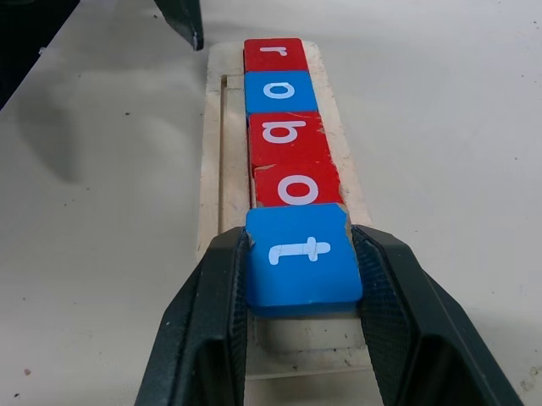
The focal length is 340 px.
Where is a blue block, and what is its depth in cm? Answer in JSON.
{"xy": [301, 272], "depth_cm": 8.7}
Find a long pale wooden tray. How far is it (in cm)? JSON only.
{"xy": [286, 347], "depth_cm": 9.1}
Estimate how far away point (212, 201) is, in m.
0.117
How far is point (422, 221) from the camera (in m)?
0.134
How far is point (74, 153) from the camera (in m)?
0.150
